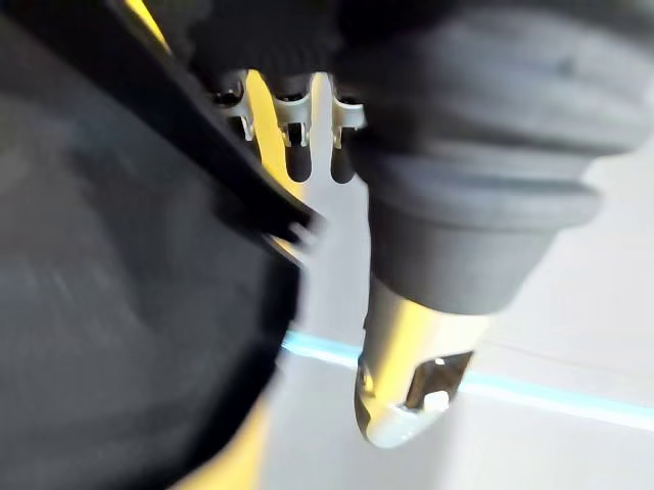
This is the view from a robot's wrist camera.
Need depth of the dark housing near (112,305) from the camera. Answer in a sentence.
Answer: The camera is 98 mm from the dark housing near (112,305).
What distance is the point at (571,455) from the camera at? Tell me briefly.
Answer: Approximately 464 mm.
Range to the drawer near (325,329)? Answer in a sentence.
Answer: I don't see the drawer anywhere in the frame.
